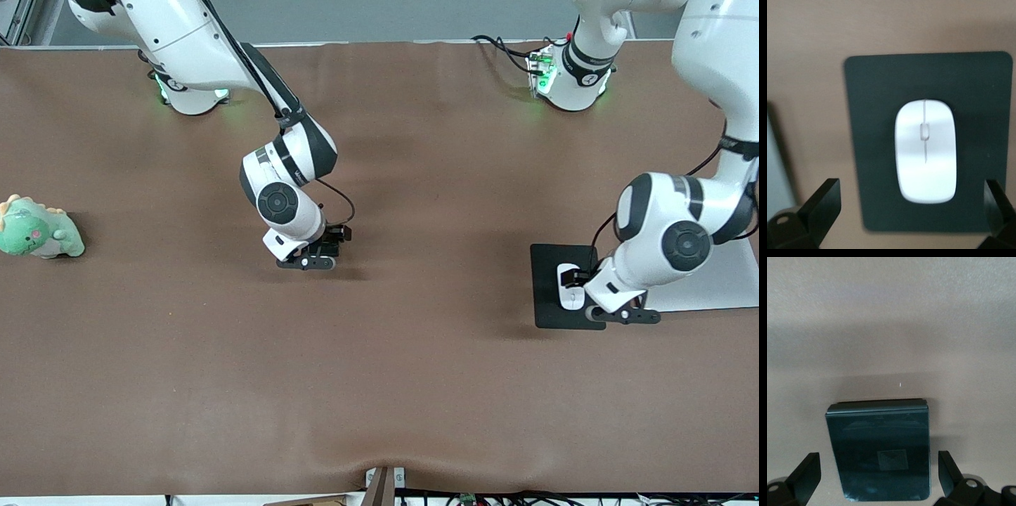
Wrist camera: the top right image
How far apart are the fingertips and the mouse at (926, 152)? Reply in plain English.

I'd put it at 7 cm.

